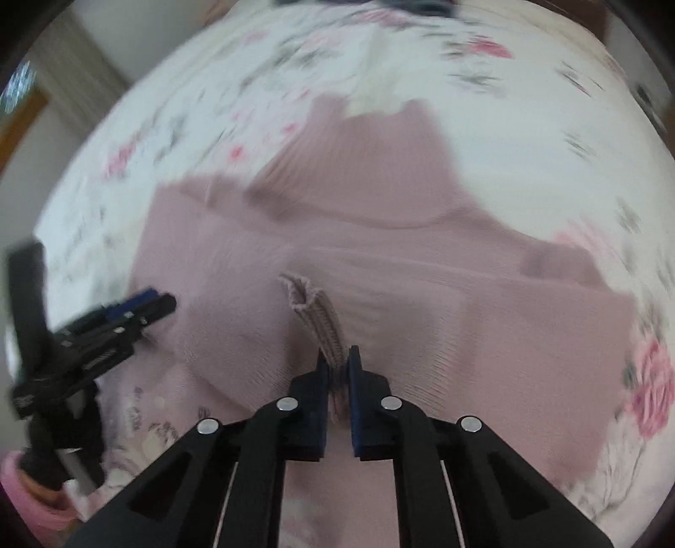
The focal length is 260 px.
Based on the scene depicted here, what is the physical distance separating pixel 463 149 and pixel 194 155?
29.7cm

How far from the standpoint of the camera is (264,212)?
0.20m

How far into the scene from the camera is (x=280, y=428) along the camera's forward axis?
0.215ft

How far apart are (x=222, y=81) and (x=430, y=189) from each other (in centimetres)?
41.3

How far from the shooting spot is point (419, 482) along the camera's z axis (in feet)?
0.14

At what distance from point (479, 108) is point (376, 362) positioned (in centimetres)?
28.9

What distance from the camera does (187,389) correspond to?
0.16 metres

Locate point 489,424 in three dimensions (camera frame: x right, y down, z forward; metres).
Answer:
(0.095, 0.085, 0.125)

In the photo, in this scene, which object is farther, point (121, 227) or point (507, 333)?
point (121, 227)

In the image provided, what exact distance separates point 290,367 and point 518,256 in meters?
0.17

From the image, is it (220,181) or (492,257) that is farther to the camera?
(220,181)

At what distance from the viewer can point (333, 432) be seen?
0.14 m

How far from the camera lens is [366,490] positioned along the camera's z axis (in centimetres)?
12.6

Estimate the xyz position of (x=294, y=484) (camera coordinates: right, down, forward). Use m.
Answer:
(-0.029, 0.131, 0.135)

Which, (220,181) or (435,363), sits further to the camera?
(220,181)

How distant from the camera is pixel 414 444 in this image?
0.06 meters

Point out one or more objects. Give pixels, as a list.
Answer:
- ribbed sleeve cuff [314, 312]

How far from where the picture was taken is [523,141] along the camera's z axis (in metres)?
0.18
